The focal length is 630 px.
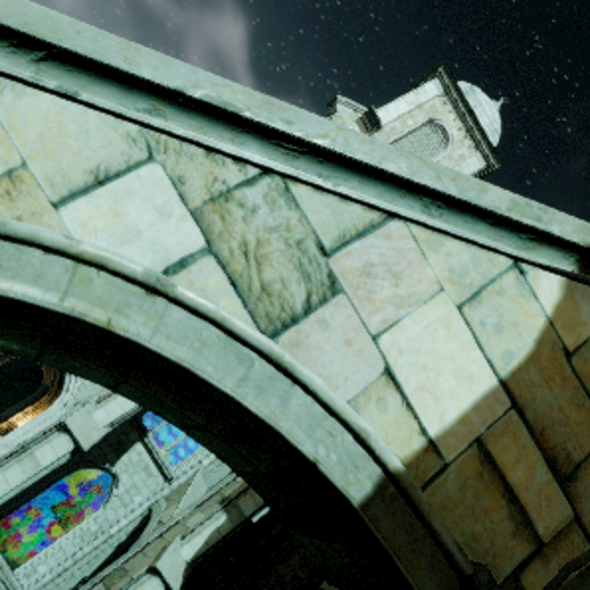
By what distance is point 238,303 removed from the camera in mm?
2902

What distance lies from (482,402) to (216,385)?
1481mm

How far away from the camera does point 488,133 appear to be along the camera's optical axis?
3415 cm

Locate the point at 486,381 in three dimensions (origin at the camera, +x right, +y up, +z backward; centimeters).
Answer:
(98, -46, -346)

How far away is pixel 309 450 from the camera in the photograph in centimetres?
290

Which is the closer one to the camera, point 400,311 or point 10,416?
point 400,311

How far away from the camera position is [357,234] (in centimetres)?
328

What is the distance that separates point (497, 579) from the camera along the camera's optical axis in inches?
128

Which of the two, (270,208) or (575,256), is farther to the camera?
(575,256)

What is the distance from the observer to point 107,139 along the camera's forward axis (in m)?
2.78

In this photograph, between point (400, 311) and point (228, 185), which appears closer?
point (228, 185)

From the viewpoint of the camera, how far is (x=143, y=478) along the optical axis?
70.1 feet

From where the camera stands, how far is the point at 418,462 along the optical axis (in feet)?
10.4

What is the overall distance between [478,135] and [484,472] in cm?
3145

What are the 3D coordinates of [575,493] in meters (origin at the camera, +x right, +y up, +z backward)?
(1.49, -1.09, -3.58)

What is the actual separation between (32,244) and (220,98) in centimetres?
110

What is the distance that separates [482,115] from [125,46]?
34.1m

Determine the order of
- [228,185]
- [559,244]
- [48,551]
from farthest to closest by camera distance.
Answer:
[48,551], [559,244], [228,185]

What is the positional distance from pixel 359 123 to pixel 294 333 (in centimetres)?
2701

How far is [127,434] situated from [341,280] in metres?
19.9

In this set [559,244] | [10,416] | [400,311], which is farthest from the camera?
[10,416]

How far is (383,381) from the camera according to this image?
10.4ft

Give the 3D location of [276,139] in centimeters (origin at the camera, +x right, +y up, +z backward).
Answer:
(-11, 74, -310)
